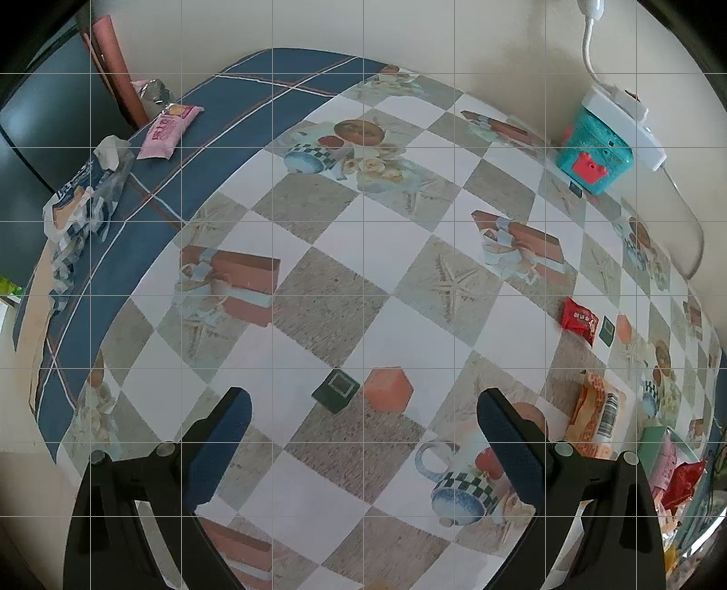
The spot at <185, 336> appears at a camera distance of 170 millimetres.
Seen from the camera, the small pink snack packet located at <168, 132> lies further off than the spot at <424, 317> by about 27 millimetres.
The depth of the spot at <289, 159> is 220 millimetres.
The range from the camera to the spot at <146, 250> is 190 millimetres.
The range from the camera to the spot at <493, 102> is 268 millimetres.
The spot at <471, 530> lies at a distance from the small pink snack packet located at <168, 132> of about 463 millimetres.
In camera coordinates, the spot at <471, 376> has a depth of 169 millimetres.
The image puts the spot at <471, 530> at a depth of 136 millimetres.
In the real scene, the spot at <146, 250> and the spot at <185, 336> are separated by 100 millimetres, point to point.
